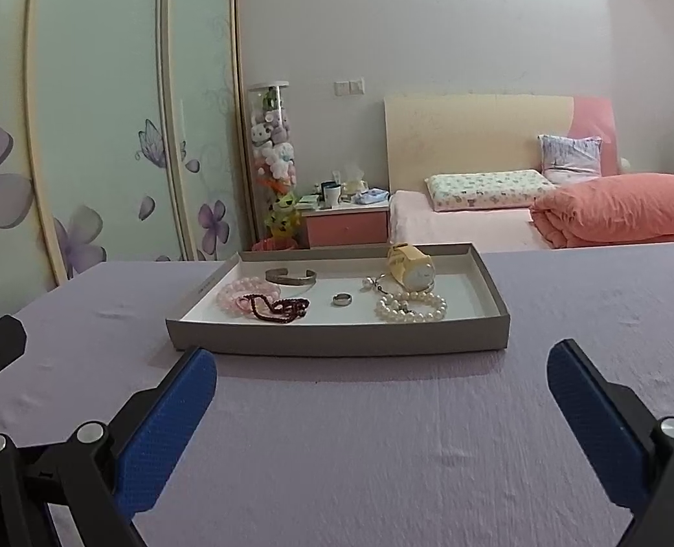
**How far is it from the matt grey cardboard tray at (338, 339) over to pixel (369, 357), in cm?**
3 centimetres

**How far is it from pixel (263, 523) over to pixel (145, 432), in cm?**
17 centimetres

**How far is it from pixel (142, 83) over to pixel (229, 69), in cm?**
92 centimetres

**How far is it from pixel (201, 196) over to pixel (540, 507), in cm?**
191 centimetres

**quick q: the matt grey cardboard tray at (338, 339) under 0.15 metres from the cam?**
no

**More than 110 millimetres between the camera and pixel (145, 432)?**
no

